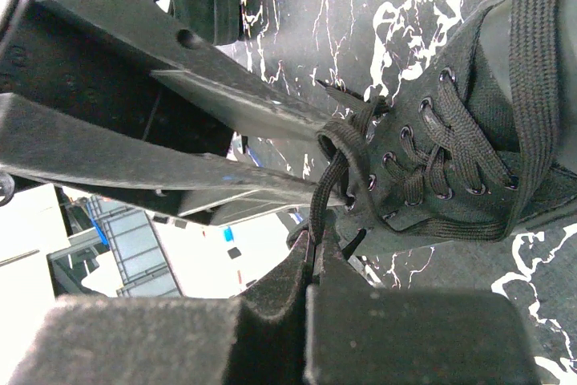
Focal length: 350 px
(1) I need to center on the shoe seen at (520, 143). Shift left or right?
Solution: Right.
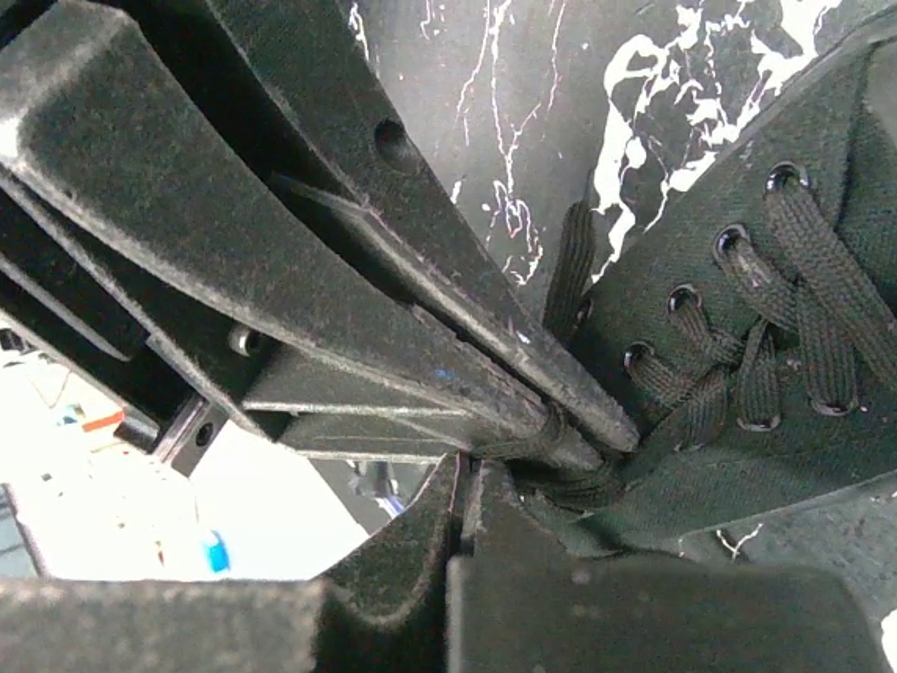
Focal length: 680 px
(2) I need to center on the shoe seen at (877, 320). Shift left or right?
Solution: Right.
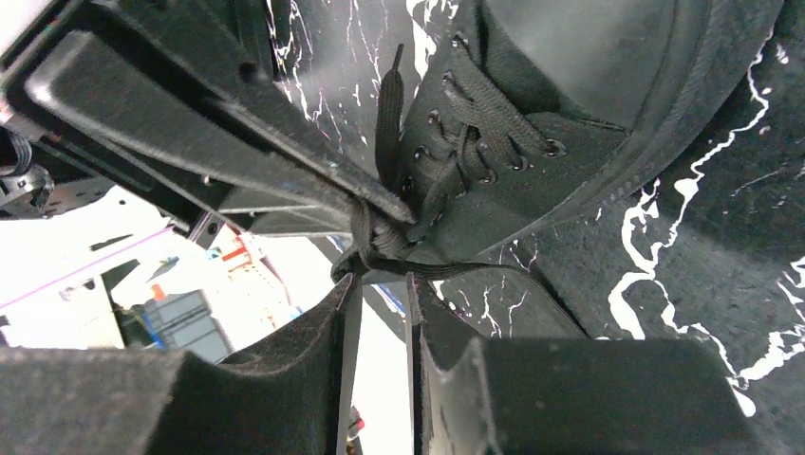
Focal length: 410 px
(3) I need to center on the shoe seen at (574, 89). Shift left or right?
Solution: Right.
